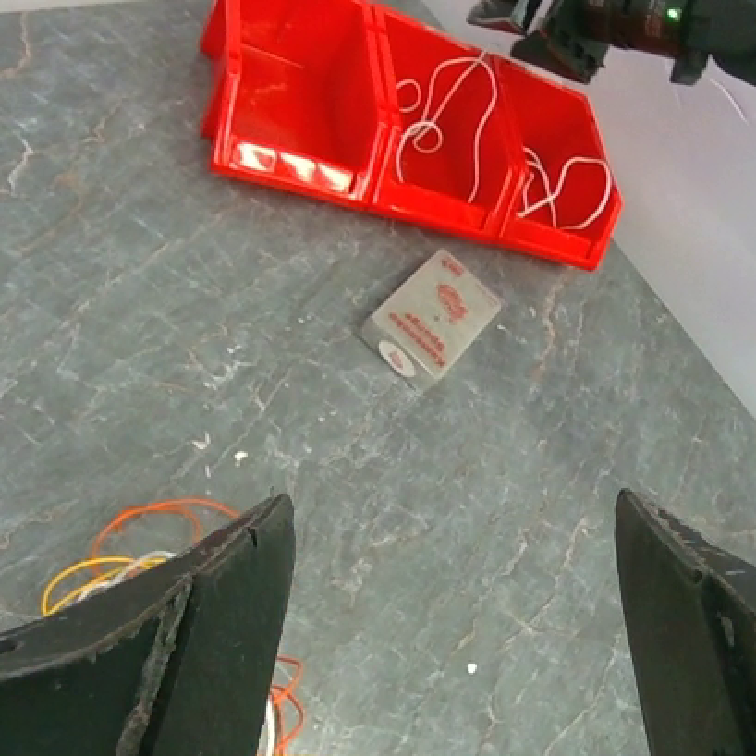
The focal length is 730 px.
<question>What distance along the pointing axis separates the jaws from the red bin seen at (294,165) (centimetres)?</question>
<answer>It's 39.6 centimetres.</answer>
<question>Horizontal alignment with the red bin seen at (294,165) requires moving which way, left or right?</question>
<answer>Left, I think.</answer>
